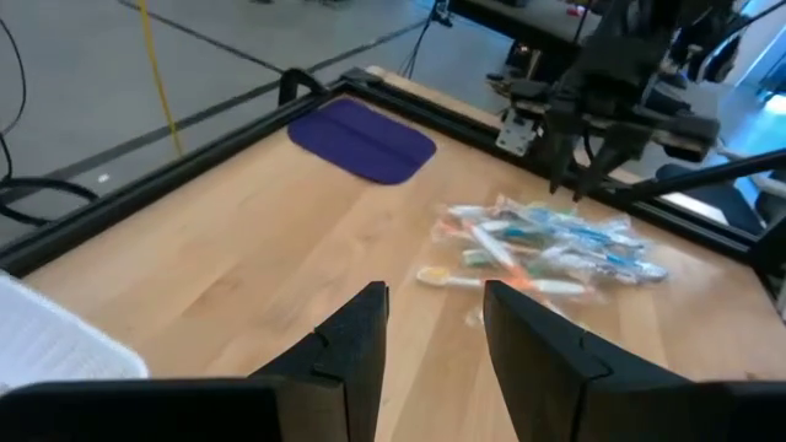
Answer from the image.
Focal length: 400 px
Prompt: How much more must the gripper move forward for its fingers to be level with the white perforated basket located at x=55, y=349?
Response: The gripper's remaining advance to be level with the white perforated basket is 85 millimeters.

Prompt: Tell me the sideways offset of the white perforated basket relative to the end effector.
Response: The TCP must translate sideways to align with the white perforated basket, by 200 millimeters left.

Prompt: Where does the white perforated basket lie vertically with respect to the gripper's line of approach, according to the wrist camera?
Response: In the eye-in-hand camera, the up/down gap between the gripper's aim and the white perforated basket is 85 millimeters down.

